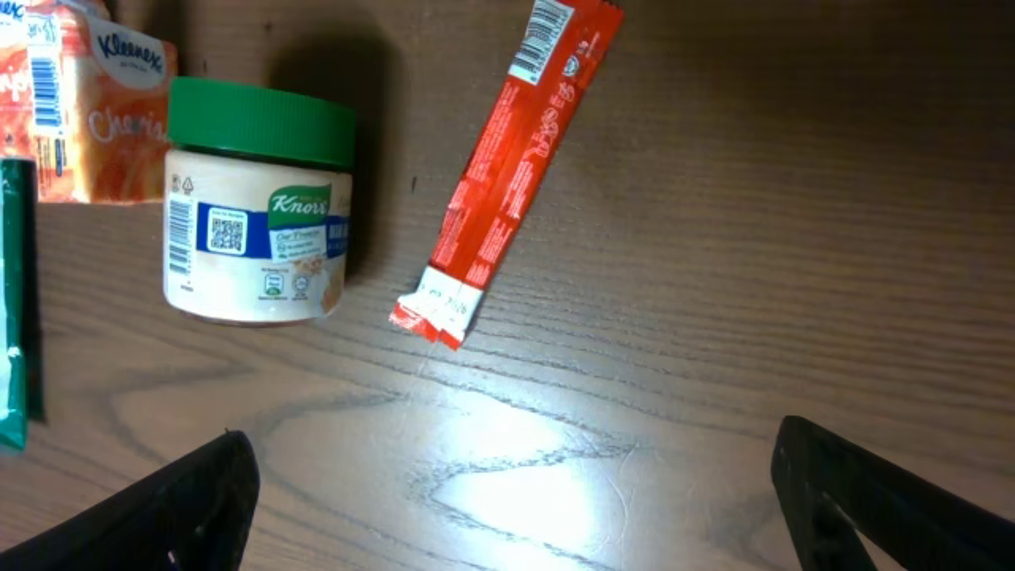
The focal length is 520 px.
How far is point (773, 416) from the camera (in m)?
0.208
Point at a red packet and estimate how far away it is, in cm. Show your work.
Position in the image: (478, 216)
Edge pixels: (475, 150), (540, 182)
Span in the image = sqrt((540 - 475)**2 + (182 - 150)**2) = 72 px
Physical span ~ 2.9 cm
Depth = focal length * physical span / span in the image = 520 * 2.9 / 72 = 20.9 cm
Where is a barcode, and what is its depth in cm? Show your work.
Position in the image: (181, 206)
Edge pixels: (179, 273), (181, 200)
Span in the image = sqrt((181 - 179)**2 + (273 - 200)**2) = 73 px
Physical span ~ 2.5 cm
Depth = focal length * physical span / span in the image = 520 * 2.5 / 73 = 17.8 cm
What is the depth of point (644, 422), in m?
0.220
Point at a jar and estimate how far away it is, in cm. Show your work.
Position in the image: (259, 159)
Edge pixels: (248, 323), (264, 89)
Span in the image = sqrt((264 - 248)**2 + (323 - 89)**2) = 235 px
Physical span ~ 8.0 cm
Depth = focal length * physical span / span in the image = 520 * 8.0 / 235 = 17.7 cm
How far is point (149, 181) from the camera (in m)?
0.231
